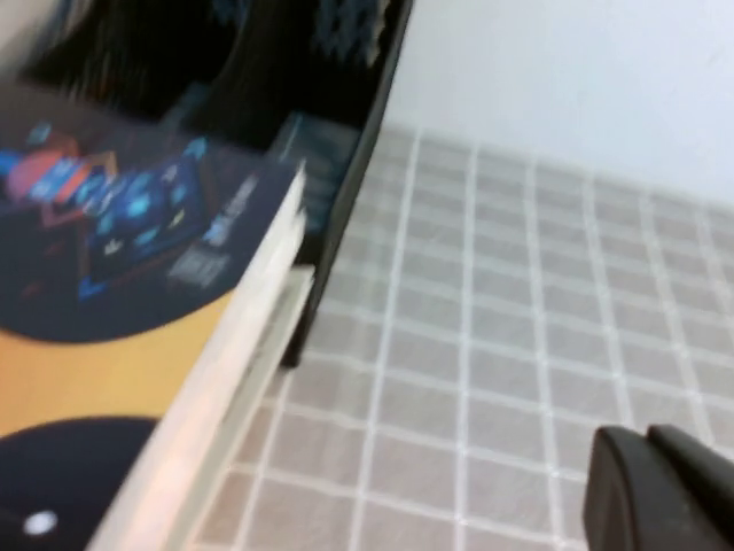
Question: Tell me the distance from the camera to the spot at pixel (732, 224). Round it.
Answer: ~23 inches

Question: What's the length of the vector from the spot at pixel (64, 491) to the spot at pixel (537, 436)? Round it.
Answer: ~11 inches

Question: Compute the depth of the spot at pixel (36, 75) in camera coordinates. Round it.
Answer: ~14 inches

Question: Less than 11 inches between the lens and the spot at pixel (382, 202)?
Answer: no

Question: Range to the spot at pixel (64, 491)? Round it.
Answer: ~6 inches

